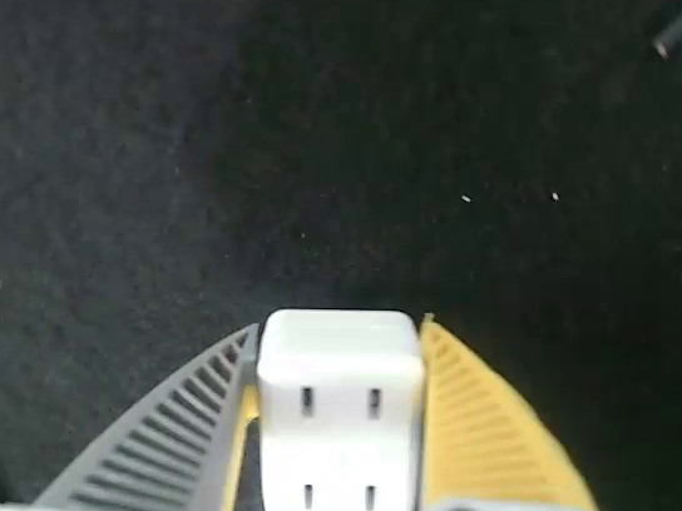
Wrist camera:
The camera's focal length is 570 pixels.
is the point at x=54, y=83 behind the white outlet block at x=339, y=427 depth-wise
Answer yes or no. yes
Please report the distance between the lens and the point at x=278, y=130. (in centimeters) Around 13.1 centimeters.
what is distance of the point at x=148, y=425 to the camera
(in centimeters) Roughly 9.3 centimeters.
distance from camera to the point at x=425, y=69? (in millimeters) Roughly 127 millimeters.
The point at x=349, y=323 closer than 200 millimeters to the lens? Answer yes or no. yes
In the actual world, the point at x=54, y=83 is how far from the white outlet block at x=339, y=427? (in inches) My estimate is 4.0 inches.
